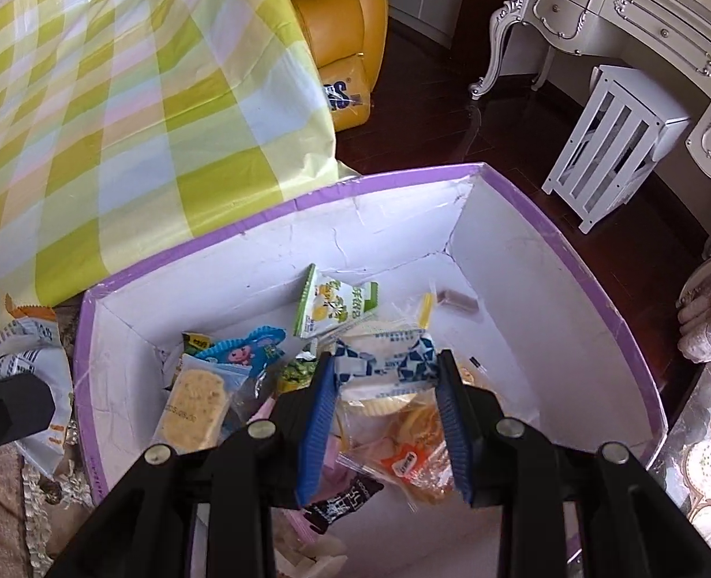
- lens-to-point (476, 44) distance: 121 centimeters
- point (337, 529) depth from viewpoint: 21 centimeters
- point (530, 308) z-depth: 26 centimeters
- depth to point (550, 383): 25 centimeters
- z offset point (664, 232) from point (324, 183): 80 centimeters
